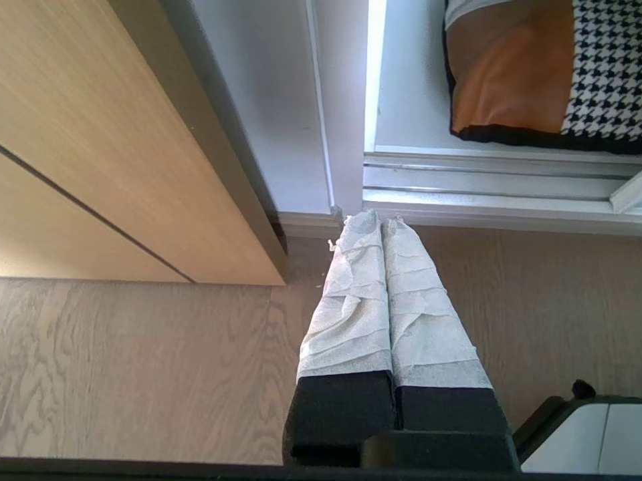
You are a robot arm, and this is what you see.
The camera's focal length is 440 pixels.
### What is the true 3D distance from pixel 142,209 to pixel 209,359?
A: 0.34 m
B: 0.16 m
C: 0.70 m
A

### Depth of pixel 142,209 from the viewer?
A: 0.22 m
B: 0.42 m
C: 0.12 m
B

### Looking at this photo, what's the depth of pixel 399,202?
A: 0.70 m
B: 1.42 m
A

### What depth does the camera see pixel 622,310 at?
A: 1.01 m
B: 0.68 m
B

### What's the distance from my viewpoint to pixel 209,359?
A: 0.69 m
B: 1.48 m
A

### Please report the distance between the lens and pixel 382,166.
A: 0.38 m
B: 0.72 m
B

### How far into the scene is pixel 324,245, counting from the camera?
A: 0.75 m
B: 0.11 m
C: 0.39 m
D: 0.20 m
A

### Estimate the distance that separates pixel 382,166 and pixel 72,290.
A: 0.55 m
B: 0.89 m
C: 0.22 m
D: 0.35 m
A

